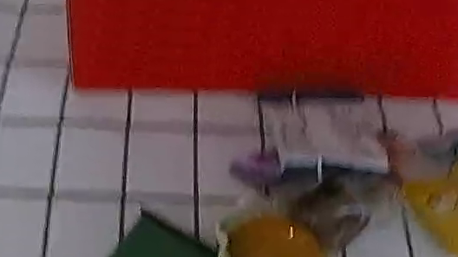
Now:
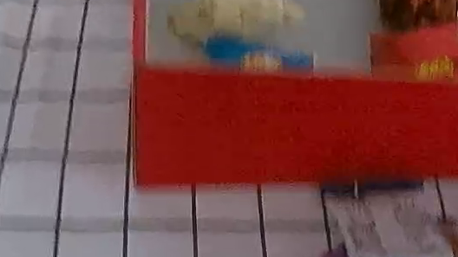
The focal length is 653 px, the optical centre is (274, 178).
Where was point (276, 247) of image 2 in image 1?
[208, 146]
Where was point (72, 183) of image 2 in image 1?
[14, 84]
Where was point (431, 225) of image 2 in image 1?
[368, 134]
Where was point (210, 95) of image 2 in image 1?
out of view
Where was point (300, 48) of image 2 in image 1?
out of view
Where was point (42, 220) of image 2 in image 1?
out of view
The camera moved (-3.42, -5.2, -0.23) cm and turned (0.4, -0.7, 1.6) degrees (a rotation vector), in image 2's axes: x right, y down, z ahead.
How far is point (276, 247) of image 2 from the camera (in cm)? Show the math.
Same point in image 1: (208, 146)
Lens distortion: small
With the camera's turn undone = (208, 146) rotated by (-0.4, 0.7, -1.6) degrees = (215, 152)
Parallax in y = 152 - 247 = -95 px
Pixels from centre = 152 - 178 = -26 px
Depth = (focal length * move down - pixels from centre * move ahead) / parallax = (653 * (-5.2) - (-26) * (-0.23)) / (-95) = (-3395.6 - 5.98) / (-95) = -3401.58 / (-95) = 35.8 cm
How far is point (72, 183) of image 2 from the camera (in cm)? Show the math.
Same point in image 1: (14, 84)
Lens distortion: too large to triangulate
Depth by eye ~ 36.6 cm
